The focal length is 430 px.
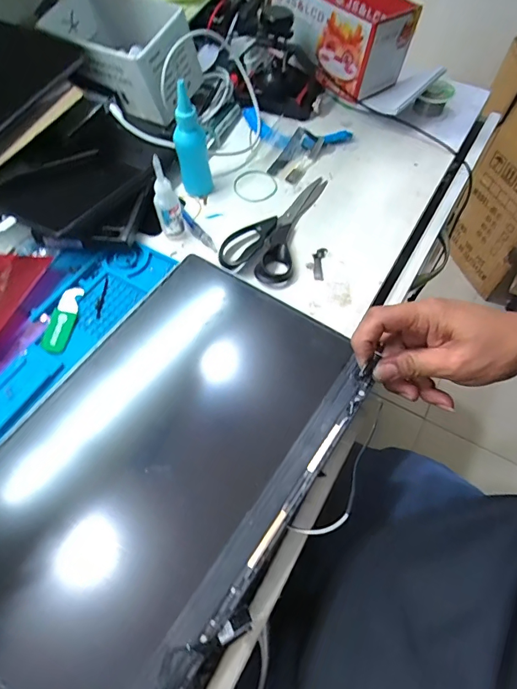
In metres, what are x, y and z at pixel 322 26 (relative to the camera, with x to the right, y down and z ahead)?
(0.084, -0.416, 0.556)

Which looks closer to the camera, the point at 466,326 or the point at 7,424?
the point at 466,326

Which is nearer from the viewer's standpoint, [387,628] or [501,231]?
[387,628]

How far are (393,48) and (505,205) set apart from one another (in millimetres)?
770

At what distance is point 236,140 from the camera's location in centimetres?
56.7

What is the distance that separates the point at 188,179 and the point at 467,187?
366mm

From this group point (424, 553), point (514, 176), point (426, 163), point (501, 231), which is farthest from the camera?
point (501, 231)

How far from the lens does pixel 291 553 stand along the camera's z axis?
1.083 ft

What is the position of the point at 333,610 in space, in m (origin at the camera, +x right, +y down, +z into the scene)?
(0.057, 0.203, 0.324)

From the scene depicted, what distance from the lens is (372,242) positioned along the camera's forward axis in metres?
0.46

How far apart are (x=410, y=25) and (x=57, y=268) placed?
1.729 ft

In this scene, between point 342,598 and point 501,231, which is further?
point 501,231

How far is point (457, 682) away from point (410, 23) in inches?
26.49

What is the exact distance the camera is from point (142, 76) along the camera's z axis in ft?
1.67

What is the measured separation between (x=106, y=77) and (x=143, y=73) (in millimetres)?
80

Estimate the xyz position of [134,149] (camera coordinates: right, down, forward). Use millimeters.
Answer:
(-177, -279, 609)

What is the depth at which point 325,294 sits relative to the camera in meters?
0.43

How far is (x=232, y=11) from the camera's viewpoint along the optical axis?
0.62 metres

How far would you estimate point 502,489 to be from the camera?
1078 millimetres

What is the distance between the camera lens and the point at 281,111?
1.891ft

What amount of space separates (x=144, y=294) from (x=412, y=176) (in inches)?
13.91

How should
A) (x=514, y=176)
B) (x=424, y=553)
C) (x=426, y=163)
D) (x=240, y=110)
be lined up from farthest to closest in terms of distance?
1. (x=514, y=176)
2. (x=240, y=110)
3. (x=426, y=163)
4. (x=424, y=553)

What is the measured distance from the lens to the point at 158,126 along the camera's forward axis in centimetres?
56.2
